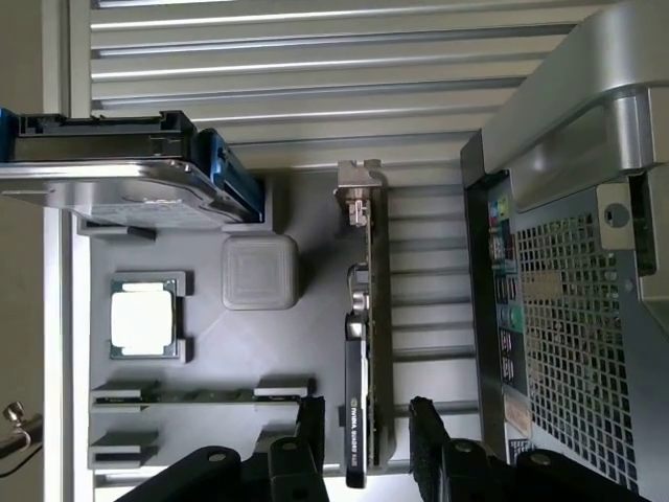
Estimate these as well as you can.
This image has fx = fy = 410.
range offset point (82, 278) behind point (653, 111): 165 millimeters
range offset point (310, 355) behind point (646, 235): 147 millimeters
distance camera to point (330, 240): 301 millimeters
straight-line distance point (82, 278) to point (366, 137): 237 millimeters
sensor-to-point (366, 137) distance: 311 millimeters
